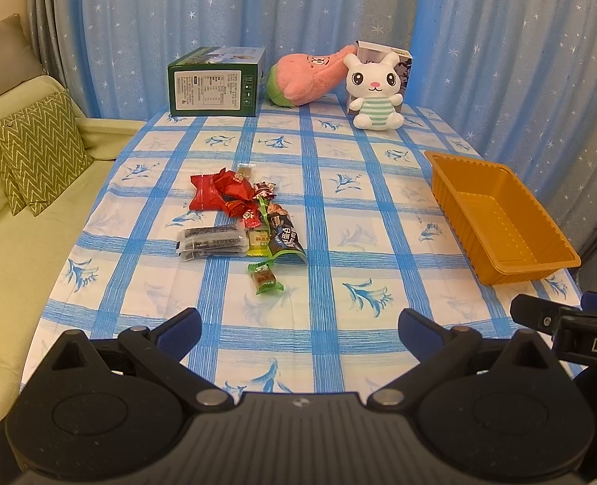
**Judging by depth only, is the spot at pixel 263,338 nearer to the viewer than the worktop at 333,241?**
yep

**Judging by depth only, is the spot at pixel 424,178 nearer to the viewer than the snacks at 248,221?**
nope

**Judging by depth only, is the spot at pixel 497,249 nearer to the viewer than the spot at pixel 445,358?**
nope

